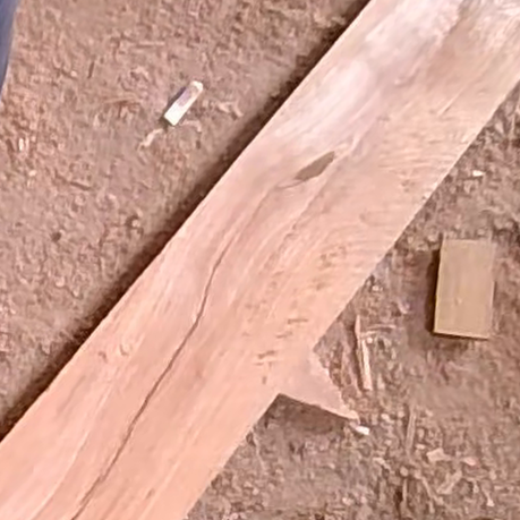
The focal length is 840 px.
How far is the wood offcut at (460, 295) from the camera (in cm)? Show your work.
Edge pixels: (469, 239), (460, 339)
Actual span ≈ 6.2 cm
Apparent span = sqrt((469 - 460)^2 + (339 - 239)^2) = 100 px
Depth = focal length * actual span / apparent span = 840 * 6.2 / 100 = 52.1 cm
